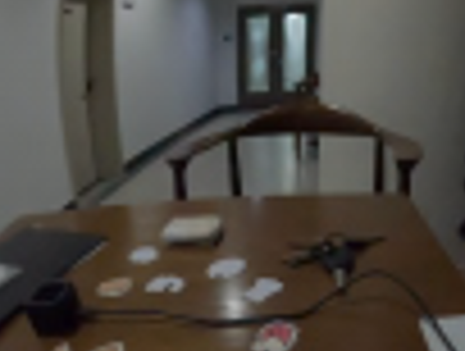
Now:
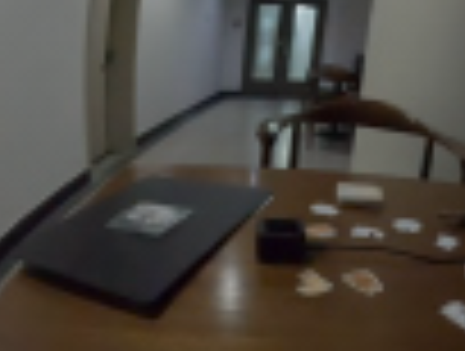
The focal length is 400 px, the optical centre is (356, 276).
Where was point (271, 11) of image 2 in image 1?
[260, 22]
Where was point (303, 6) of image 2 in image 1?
[292, 15]
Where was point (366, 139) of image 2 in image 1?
[327, 145]
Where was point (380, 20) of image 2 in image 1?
[329, 17]
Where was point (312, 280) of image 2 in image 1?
out of view
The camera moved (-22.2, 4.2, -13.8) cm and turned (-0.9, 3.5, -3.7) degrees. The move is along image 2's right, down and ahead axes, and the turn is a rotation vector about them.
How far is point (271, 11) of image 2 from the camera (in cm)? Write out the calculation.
Match in image 1: (260, 22)
Lens distortion: too large to triangulate
Estimated depth ≈ 524.7 cm
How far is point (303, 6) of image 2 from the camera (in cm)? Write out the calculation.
Match in image 1: (292, 15)
Lens distortion: too large to triangulate
Estimated depth ≈ 526.7 cm
